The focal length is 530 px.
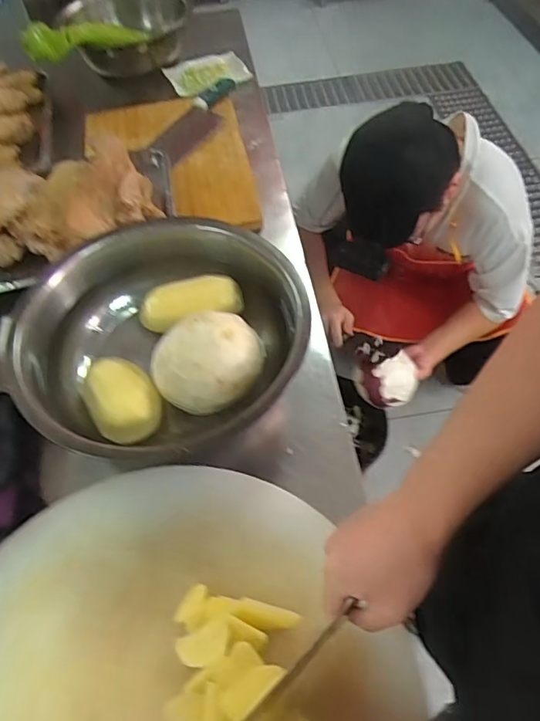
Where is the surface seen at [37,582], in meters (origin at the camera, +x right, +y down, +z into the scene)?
(-0.228, 0.218, 0.523)

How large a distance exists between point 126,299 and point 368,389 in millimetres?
543

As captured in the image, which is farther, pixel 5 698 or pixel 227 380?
pixel 227 380

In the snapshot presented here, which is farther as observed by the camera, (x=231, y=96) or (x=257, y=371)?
(x=231, y=96)

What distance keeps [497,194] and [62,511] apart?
0.918 m

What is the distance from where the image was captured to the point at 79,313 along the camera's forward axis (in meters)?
0.707

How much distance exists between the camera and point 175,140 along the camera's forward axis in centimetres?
112.6

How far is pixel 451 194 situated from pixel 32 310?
732mm

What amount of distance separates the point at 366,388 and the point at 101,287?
575 mm

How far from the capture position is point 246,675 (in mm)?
465

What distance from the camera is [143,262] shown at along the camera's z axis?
2.392 feet

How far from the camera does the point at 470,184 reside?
1031 millimetres

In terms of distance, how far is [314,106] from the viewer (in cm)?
256.9

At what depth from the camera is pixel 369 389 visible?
1073 millimetres

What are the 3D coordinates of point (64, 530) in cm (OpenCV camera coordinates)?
(-21.4, 17.7, 55.3)

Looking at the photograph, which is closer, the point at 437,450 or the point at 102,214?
the point at 437,450

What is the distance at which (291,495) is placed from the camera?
572 mm

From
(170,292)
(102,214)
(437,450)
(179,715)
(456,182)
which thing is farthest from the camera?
(456,182)

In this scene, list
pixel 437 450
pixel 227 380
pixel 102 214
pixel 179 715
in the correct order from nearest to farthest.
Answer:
pixel 437 450, pixel 179 715, pixel 227 380, pixel 102 214

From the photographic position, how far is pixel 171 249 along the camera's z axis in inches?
28.98

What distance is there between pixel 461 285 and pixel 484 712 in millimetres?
1078

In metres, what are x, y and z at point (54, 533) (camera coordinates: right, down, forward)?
(-0.223, 0.179, 0.549)

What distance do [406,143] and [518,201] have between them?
262 millimetres
